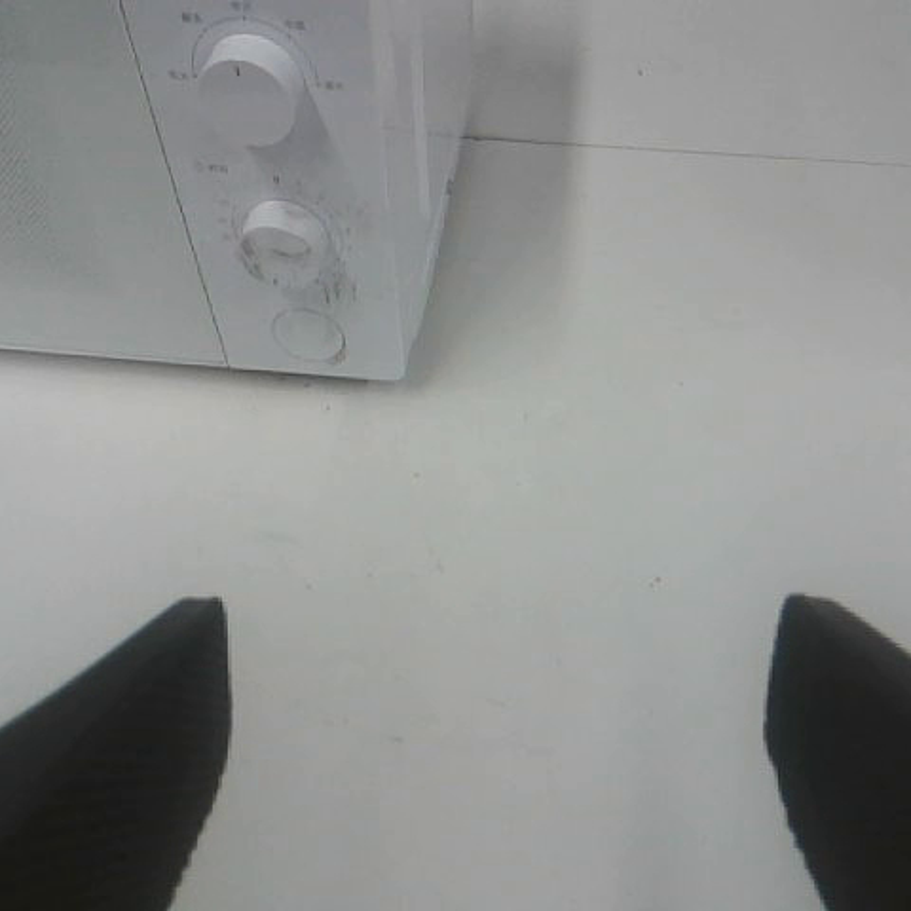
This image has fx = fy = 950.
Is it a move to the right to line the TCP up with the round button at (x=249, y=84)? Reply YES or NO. NO
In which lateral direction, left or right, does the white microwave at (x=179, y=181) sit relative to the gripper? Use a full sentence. In this image, the white microwave at (x=179, y=181) sits on the gripper's left.
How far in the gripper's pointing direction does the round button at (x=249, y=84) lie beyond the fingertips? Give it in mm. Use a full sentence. In the gripper's forward direction, the gap from the tips to the round button at (x=249, y=84) measures 267 millimetres.
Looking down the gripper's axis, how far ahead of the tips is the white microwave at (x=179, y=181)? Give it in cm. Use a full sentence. Ignoring sideways offset, the white microwave at (x=179, y=181) is ahead of the fingertips along the tool axis by 31.4 centimetres.
